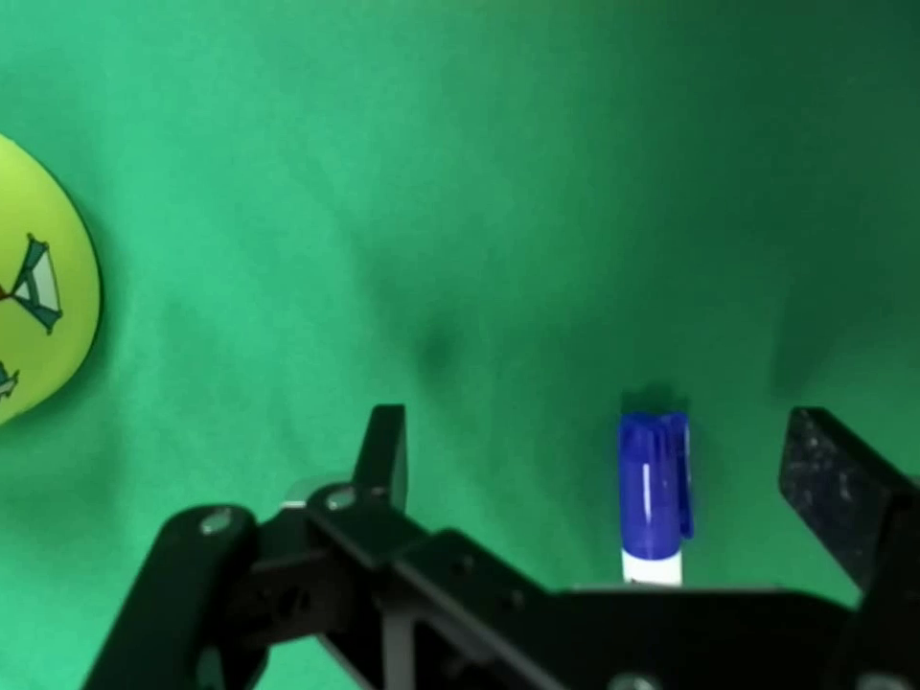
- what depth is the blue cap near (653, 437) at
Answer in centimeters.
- 17.9 cm.
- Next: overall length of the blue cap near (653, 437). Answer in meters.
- 0.038 m.
